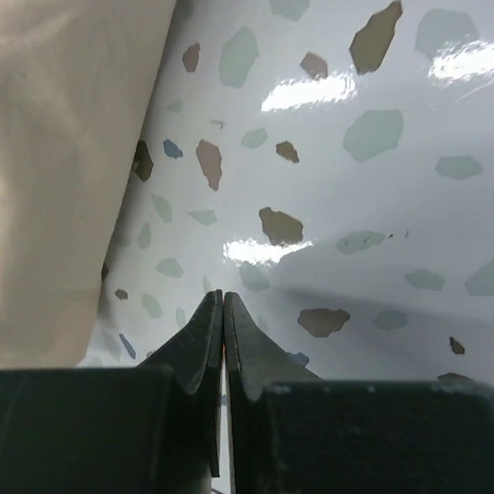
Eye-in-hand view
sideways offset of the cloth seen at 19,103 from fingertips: left 7 centimeters
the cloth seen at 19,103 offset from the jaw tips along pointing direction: 4 centimeters
